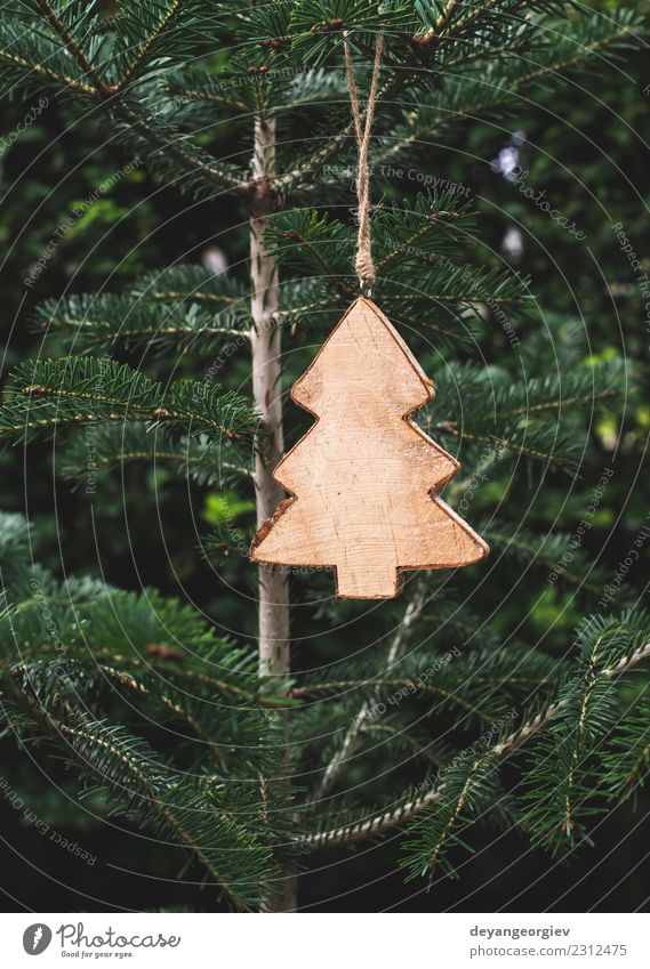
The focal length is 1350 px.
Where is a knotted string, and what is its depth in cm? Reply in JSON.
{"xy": [363, 162], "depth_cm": 56.4}
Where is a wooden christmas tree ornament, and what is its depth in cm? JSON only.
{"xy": [364, 442], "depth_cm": 57.3}
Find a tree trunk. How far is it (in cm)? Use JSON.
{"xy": [267, 443], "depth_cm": 65.8}
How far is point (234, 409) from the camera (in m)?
0.592
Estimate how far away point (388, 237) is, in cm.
60.3
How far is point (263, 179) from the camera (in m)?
0.659
